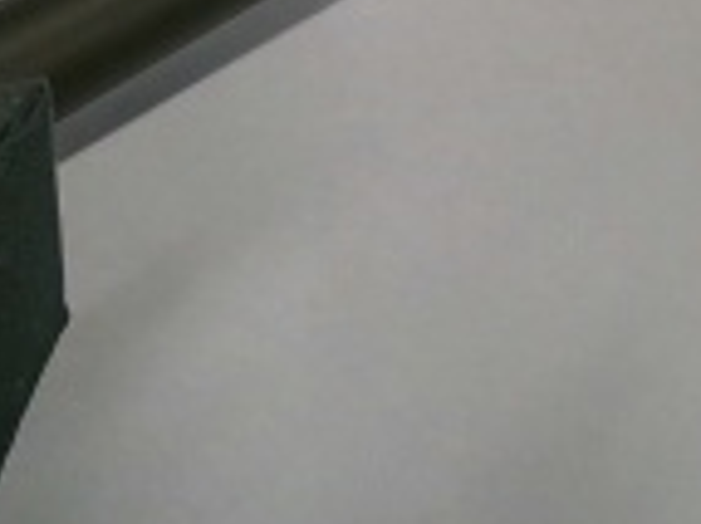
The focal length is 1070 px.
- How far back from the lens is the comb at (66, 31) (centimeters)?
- Looks like 14.4 cm.
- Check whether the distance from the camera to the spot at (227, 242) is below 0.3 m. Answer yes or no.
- yes
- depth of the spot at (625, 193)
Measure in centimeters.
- About 19.9 cm from the camera.
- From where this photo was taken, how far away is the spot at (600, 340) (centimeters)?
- Depth: 18.5 cm.
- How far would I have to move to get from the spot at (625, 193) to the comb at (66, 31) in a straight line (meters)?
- Around 0.107 m, point to point.
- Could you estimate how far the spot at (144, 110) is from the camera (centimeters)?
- Roughly 16.1 cm from the viewpoint.
